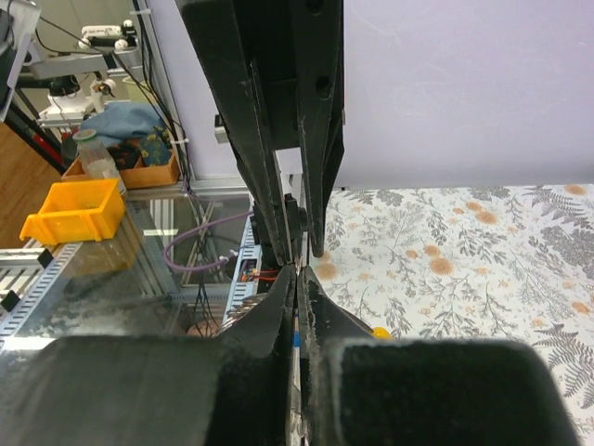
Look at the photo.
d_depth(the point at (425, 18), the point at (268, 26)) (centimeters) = 52
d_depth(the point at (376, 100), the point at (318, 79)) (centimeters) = 61
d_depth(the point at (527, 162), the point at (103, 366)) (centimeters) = 81
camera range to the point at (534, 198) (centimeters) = 77
